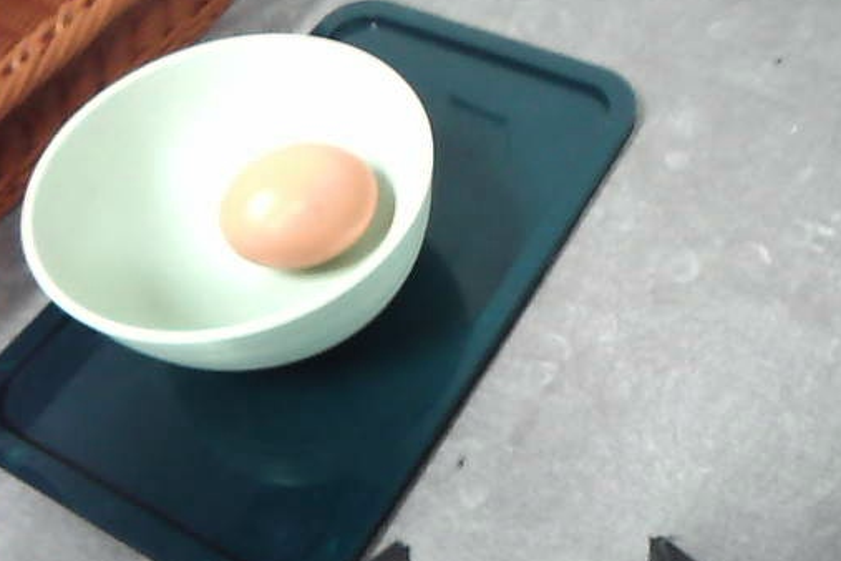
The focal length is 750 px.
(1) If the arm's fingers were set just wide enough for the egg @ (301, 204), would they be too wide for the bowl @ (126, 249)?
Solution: No
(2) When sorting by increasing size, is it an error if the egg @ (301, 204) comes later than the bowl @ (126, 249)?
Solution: Yes
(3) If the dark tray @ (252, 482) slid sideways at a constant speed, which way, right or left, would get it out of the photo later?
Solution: Right
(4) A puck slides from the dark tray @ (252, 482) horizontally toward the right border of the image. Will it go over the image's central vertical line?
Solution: Yes
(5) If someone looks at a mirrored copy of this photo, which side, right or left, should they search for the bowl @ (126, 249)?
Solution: Right
